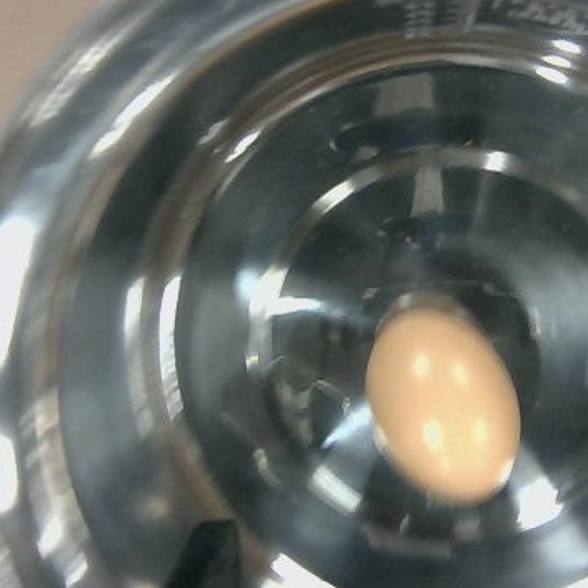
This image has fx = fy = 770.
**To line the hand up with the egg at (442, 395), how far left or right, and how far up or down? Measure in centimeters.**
Depth aside, aligning with the egg at (442, 395) needs a move of 0.3cm left and 0.9cm up.

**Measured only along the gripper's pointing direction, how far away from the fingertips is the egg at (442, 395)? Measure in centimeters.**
Depth-wise, along the approach, the egg at (442, 395) lies in front of the fingers by 7.3cm.

